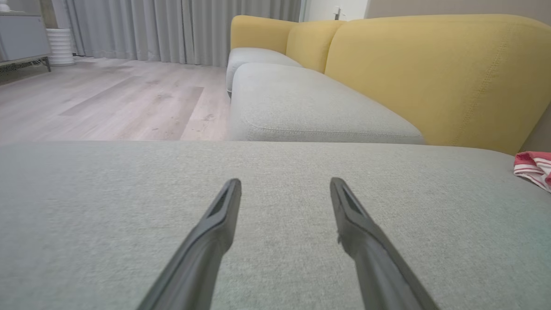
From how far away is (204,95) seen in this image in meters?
1.936

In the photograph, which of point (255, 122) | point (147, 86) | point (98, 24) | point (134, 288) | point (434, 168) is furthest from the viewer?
point (98, 24)

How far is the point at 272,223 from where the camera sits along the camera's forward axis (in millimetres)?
201

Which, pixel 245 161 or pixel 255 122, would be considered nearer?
pixel 245 161

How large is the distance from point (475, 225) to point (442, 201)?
0.041 metres

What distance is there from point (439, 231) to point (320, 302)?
147 mm

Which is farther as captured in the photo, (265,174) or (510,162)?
(510,162)

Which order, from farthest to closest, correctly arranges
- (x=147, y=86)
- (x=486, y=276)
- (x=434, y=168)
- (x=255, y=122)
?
(x=147, y=86) > (x=255, y=122) > (x=434, y=168) > (x=486, y=276)

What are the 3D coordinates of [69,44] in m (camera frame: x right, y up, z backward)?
(-2.183, 1.175, -2.423)

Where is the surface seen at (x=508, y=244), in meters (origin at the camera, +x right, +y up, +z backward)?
(0.231, -0.088, -0.200)

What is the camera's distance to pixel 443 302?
148mm

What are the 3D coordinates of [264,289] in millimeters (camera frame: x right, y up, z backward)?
(-7, -91, -148)

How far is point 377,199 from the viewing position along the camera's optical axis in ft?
0.796

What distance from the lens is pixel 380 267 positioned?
0.060m

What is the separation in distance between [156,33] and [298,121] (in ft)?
10.952

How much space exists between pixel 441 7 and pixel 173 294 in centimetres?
143.8

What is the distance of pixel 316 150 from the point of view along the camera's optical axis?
0.360 meters

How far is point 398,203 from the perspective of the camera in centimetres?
24.0

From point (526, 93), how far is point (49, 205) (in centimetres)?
96.3

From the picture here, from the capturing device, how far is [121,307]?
0.131 meters

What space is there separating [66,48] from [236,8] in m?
1.985

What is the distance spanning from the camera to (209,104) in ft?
5.664

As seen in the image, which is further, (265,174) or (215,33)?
(215,33)
